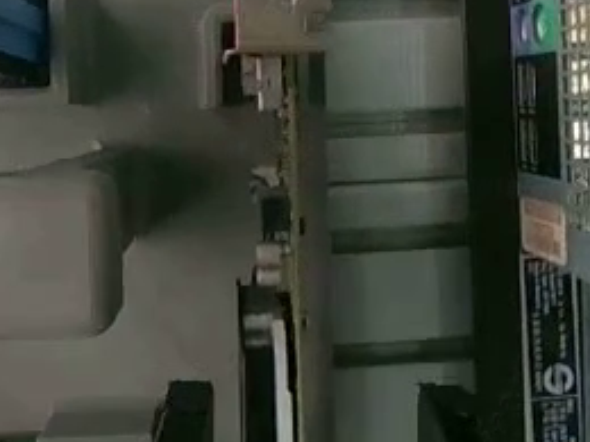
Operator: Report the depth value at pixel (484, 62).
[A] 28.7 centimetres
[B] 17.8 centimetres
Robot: A
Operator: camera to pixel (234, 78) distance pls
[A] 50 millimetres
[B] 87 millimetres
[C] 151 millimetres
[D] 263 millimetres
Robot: D
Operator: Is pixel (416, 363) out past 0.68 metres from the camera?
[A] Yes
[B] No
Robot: B
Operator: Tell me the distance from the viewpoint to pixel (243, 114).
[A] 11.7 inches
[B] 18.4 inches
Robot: A
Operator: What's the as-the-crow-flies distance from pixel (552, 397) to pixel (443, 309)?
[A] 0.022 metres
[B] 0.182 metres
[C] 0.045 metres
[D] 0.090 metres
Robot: C
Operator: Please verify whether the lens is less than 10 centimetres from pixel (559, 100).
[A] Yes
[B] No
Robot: B
